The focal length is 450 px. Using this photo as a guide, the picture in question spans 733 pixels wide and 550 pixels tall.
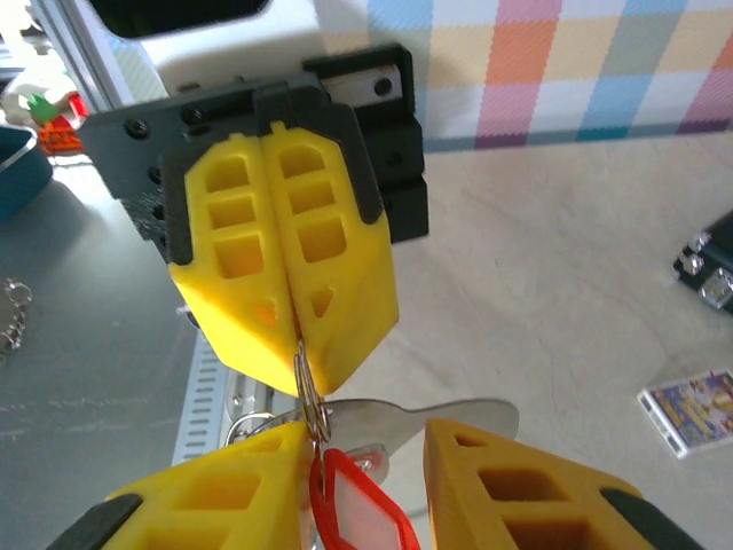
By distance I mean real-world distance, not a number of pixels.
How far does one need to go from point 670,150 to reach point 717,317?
321 millimetres

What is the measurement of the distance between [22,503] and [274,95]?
447mm

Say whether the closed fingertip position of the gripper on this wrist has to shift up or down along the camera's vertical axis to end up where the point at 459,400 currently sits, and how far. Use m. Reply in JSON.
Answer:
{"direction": "down", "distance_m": 0.082}

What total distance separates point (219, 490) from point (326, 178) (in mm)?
70

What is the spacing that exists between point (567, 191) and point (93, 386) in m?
0.629

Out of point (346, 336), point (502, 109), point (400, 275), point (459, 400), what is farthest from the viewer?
point (502, 109)

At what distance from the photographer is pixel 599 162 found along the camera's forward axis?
26.28 inches

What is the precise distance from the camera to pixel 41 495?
0.388 metres

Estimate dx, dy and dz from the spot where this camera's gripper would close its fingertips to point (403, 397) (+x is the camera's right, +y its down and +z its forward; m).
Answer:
(0.040, 0.081, 0.343)

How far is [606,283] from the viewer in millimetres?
515

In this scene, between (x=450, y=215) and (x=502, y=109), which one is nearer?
(x=450, y=215)

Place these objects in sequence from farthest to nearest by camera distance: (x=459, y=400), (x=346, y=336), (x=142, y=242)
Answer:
(x=142, y=242), (x=459, y=400), (x=346, y=336)

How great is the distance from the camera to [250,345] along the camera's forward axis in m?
0.095

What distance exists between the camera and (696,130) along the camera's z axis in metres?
0.771

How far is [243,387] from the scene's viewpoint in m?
0.447

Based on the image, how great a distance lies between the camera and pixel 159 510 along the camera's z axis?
0.198 ft

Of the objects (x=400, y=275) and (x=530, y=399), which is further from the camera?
(x=400, y=275)

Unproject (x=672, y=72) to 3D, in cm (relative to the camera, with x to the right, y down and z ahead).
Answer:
(48.0, -31.4, 68.6)

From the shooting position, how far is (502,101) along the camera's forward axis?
0.701 meters

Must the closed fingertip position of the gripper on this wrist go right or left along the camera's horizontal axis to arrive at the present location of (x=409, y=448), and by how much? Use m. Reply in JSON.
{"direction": "right", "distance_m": 0.042}

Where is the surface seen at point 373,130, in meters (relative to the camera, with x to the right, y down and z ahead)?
(0.004, -0.049, 0.151)

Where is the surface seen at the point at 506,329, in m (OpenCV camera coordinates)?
(0.156, 0.056, 0.481)

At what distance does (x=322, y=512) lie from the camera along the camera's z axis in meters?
0.087

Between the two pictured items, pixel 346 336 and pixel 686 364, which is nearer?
pixel 346 336

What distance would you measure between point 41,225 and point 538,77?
0.751 metres

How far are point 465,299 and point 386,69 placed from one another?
1.290 feet

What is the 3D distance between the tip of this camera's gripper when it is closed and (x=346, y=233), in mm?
46
